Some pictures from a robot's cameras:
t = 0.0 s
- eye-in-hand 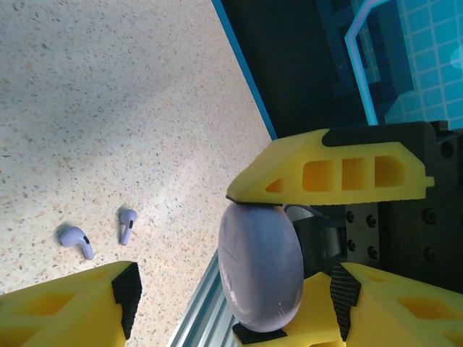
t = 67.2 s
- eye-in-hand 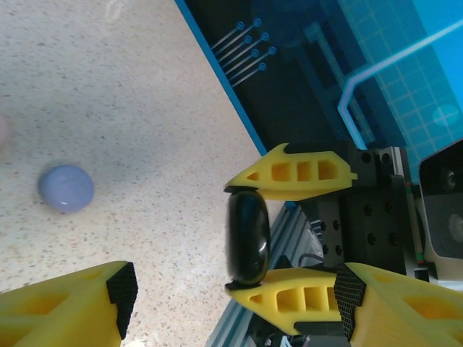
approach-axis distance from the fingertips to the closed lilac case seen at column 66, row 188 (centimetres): 16
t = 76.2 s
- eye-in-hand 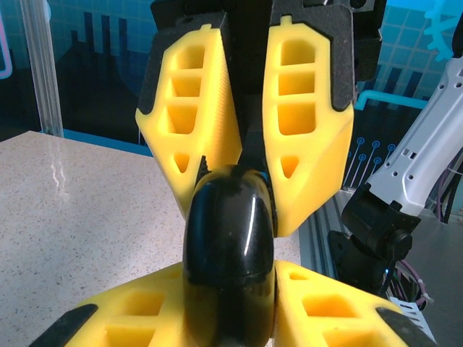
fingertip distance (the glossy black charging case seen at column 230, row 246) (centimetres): 4
